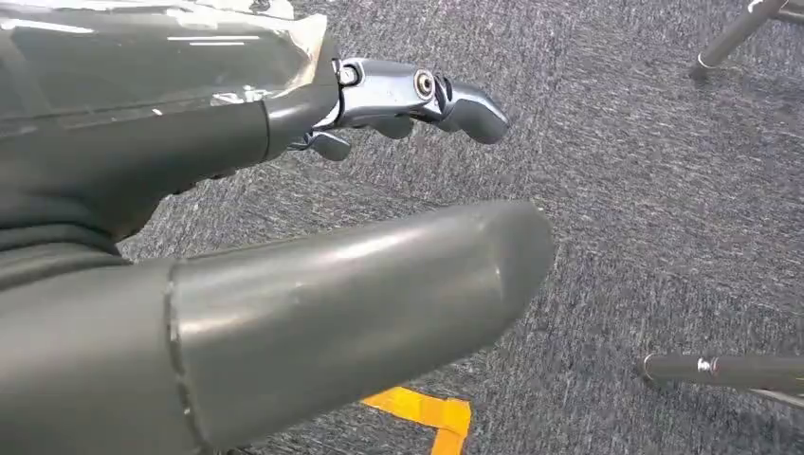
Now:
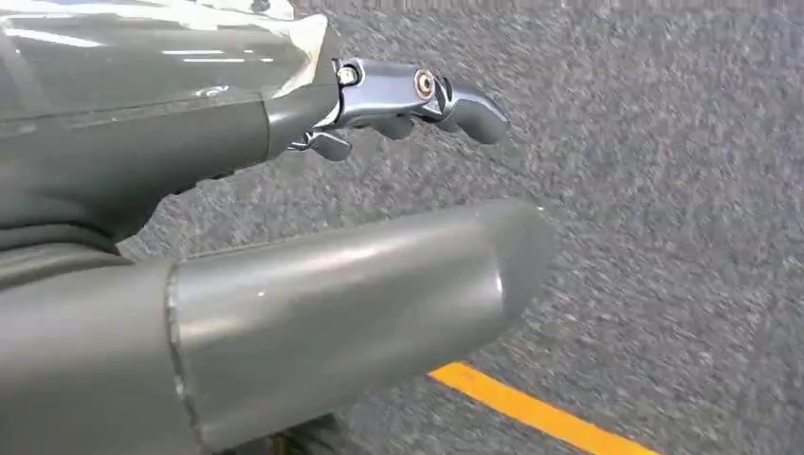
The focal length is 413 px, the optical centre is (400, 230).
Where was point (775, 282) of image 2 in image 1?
[715, 297]
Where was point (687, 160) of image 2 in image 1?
[619, 191]
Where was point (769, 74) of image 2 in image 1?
[676, 110]
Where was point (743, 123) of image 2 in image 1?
[663, 154]
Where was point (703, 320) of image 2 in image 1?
[657, 342]
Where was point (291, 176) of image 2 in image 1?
[241, 236]
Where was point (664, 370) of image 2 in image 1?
[627, 396]
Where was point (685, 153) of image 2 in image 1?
[616, 184]
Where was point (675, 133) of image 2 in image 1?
[604, 167]
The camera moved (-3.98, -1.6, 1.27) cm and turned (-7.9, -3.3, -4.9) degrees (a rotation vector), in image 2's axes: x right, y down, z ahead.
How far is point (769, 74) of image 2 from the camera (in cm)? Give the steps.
In image 1: (676, 110)
Lens distortion: small
Corrected for the turn = (676, 110) rotated by (7.9, 3.3, 4.9) degrees = (740, 66)
Disparity in x = 740 − 769 = -29 px
Pixels from centre = 740 − 400 = 340 px
Depth = (focal length × move right − pixels from centre × move ahead) / disparity = (413 × (-3.98) − 340 × 1.27) / (-29) = (-1643.74 − 431.8) / (-29) = -2075.54 / (-29) = 71.6 cm
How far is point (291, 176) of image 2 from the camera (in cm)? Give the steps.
In image 1: (241, 236)
Lens distortion: small
Corrected for the turn = (241, 236) rotated by (7.9, 3.3, 4.9) degrees = (269, 167)
Disparity in x = 269 − 291 = -22 px
Pixels from centre = 269 − 400 = -131 px
Depth = (focal length × move right − pixels from centre × move ahead) / disparity = (413 × (-3.98) − (-131) × 1.27) / (-22) = (-1643.74 − (-166.37)) / (-22) = -1477.37 / (-22) = 67.2 cm
